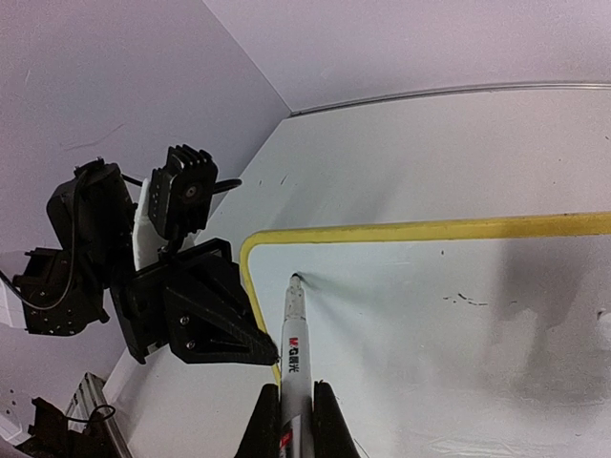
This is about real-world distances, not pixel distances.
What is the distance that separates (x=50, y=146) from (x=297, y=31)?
50.3 centimetres

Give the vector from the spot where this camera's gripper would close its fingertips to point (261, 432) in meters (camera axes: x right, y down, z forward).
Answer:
(-0.011, -0.002, -0.025)

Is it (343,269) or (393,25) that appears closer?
(343,269)

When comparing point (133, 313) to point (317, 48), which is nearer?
point (133, 313)

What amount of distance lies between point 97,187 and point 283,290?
170 mm

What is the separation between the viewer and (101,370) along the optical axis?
0.535m

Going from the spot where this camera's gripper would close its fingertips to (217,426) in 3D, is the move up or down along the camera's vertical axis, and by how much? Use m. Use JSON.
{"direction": "down", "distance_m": 0.177}

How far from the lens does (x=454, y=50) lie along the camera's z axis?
42.9 cm

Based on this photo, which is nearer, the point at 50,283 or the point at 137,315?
the point at 137,315

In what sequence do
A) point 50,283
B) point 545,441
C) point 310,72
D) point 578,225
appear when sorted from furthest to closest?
point 310,72, point 50,283, point 545,441, point 578,225

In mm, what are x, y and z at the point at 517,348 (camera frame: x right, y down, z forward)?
(77, 41, 92)

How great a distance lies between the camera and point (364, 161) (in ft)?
1.543

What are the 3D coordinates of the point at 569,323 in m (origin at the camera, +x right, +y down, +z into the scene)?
(0.088, 0.030, 0.079)

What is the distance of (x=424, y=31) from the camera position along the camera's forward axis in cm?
43.2

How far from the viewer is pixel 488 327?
9.7cm

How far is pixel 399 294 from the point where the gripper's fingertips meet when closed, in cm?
4.9

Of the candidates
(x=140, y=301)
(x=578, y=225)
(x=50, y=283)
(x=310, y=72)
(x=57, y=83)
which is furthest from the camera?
(x=310, y=72)

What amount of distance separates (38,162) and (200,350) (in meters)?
0.481

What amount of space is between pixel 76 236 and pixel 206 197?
0.124 meters

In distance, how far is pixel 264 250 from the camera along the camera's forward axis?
0.155m

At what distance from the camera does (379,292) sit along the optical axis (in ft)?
0.396

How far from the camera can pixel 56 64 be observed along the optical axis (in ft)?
1.372

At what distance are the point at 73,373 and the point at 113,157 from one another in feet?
1.395

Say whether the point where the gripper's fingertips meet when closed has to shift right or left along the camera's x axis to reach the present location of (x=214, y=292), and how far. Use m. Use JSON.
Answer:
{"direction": "left", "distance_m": 0.056}

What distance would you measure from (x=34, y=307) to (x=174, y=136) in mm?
469

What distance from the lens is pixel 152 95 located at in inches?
21.88

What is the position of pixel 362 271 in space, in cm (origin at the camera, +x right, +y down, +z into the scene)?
(2.4, 1.6, 12.2)
